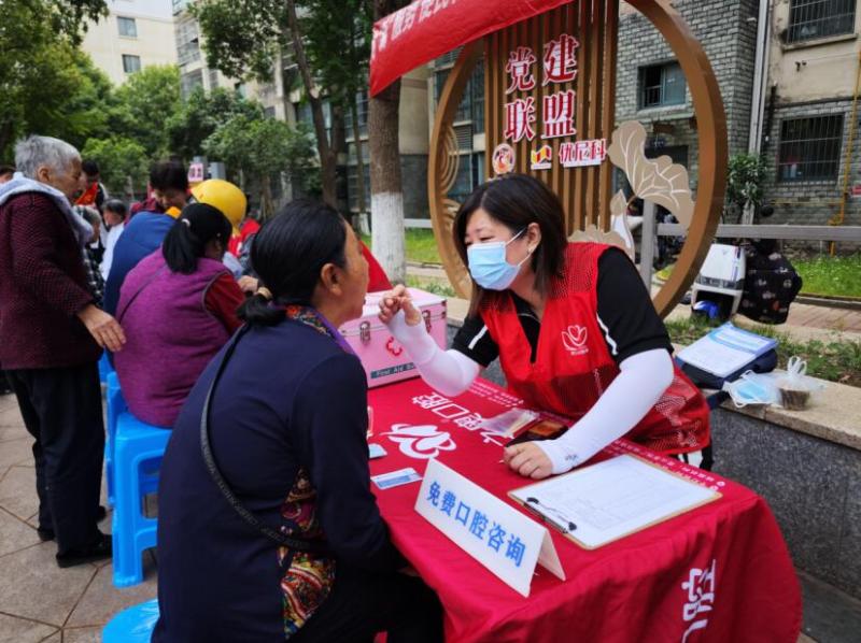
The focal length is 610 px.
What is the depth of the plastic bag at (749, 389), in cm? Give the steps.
Edge pixels: (725, 390), (778, 386)
Physical size across the line of sight ≈ 18.8 cm
Apparent size = √((778 - 725)² + (390 - 386)²) = 53 px
Distance from the camera = focal length × physical size / apparent size = 610 × 18.8 / 53 = 216.4 cm
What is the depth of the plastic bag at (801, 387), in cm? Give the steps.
Edge pixels: (798, 356), (798, 411)
Physical size across the line of sight ≈ 19.7 cm
Apparent size = 411 - 356 = 55 px
Distance from the camera = focal length × physical size / apparent size = 610 × 19.7 / 55 = 218.5 cm
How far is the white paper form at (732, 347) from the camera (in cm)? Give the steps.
Edge pixels: (676, 356), (776, 344)
Physical size across the line of sight ≈ 36.4 cm
Apparent size = √((776 - 676)² + (356 - 344)²) = 101 px
Distance from the camera = focal length × physical size / apparent size = 610 × 36.4 / 101 = 219.8 cm
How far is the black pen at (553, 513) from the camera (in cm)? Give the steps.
Edge pixels: (526, 497), (574, 531)
Physical size across the line of sight ≈ 11.6 cm
Apparent size = √((574 - 526)² + (531 - 497)²) = 59 px
Distance from the camera = focal length × physical size / apparent size = 610 × 11.6 / 59 = 119.9 cm
